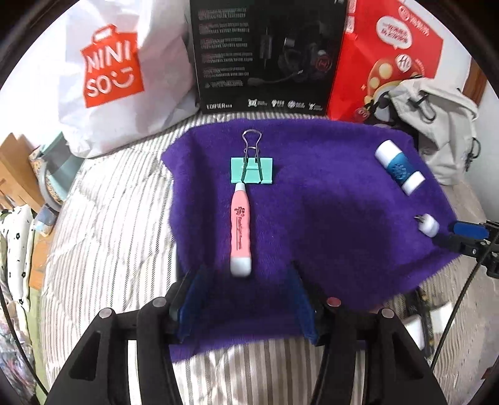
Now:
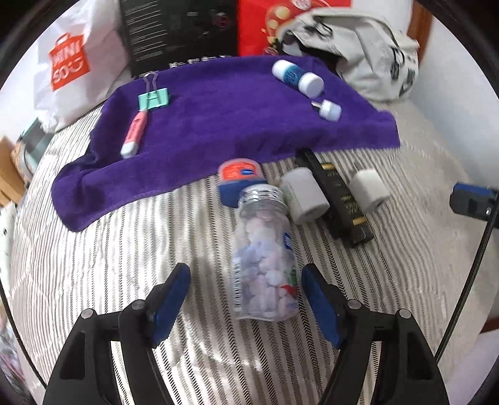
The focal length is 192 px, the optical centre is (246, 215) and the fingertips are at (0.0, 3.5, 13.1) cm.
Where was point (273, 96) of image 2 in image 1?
[384, 194]
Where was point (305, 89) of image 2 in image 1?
[410, 191]
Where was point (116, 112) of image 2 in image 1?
[196, 181]
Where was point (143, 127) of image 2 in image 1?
[249, 223]
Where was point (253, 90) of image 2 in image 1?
[363, 180]
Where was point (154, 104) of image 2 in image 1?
[253, 178]
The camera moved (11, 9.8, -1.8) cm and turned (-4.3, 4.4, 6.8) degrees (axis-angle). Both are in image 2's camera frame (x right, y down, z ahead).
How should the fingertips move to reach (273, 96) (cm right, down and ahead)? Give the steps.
Same point in image 1: (384, 194)
Lens distortion: too large to triangulate
Depth by eye ≈ 21.8 cm
Right of the camera ≈ 3.7 cm
Down from the camera ≈ -16.0 cm
Offset = (right, down, depth) − fingertips = (3.7, -16.0, 21.8) − (0.0, 3.5, 13.1) = (3.7, -19.5, 8.7) cm
Would the fingertips close on that exact spot? no
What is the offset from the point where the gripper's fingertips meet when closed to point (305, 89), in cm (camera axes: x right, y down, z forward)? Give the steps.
Same point in image 1: (410, 191)
Lens distortion: too large to triangulate
Depth by eye ≈ 20.4 cm
Right of the camera ≈ 7.7 cm
Down from the camera ≈ -16.7 cm
Offset = (right, down, depth) − fingertips = (7.7, -16.7, 20.4) − (0.0, 3.5, 13.1) = (7.7, -20.2, 7.3) cm
Would the fingertips close on that exact spot? no
